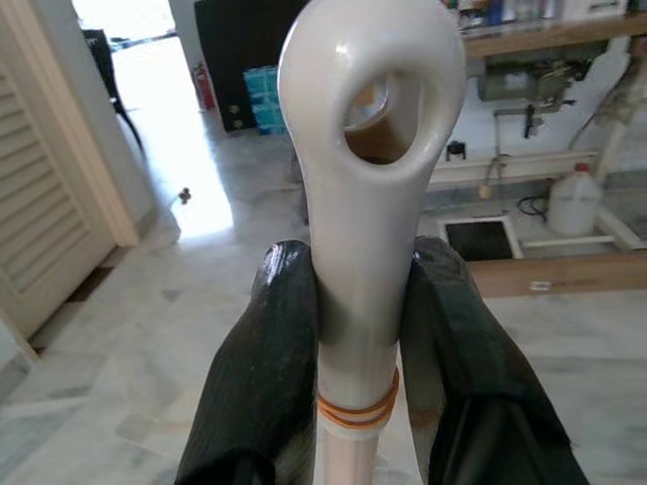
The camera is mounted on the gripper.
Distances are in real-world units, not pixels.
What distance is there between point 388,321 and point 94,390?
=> 116.6 centimetres.
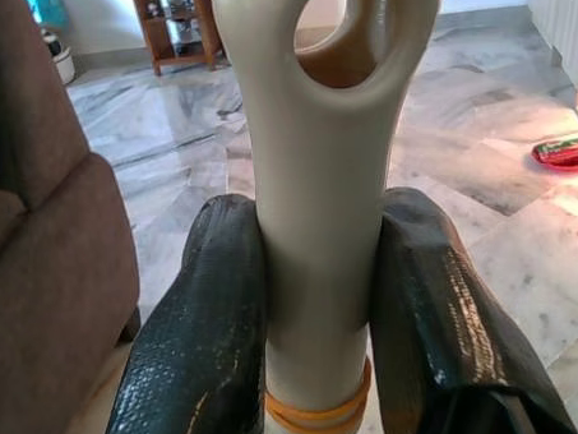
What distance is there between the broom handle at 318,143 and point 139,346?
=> 3.4 centimetres.
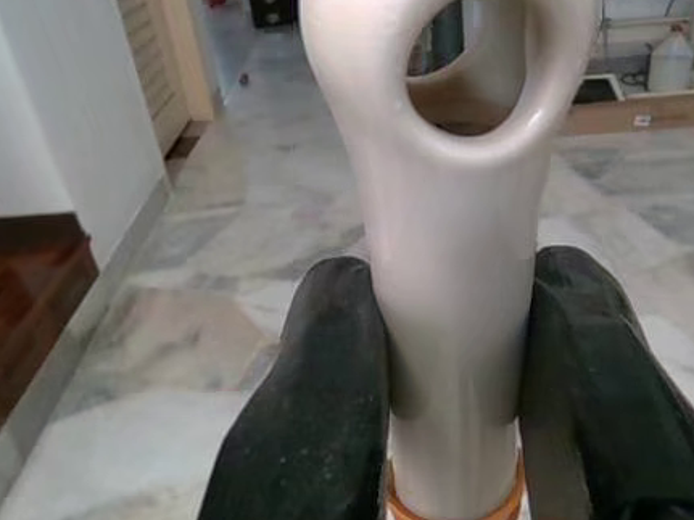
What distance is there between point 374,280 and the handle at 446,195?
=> 2.0 centimetres.
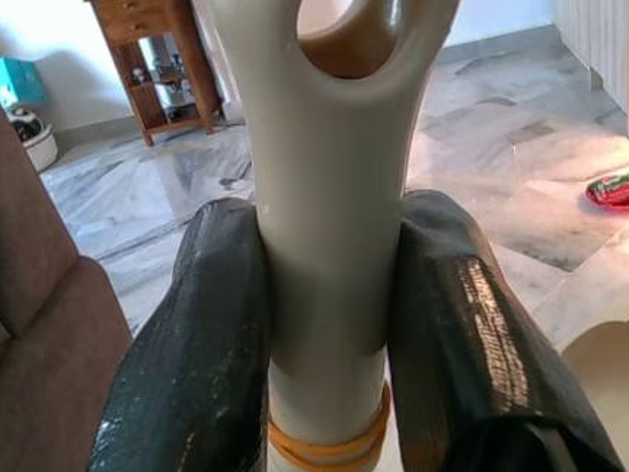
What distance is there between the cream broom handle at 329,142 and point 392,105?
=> 0.8 centimetres.
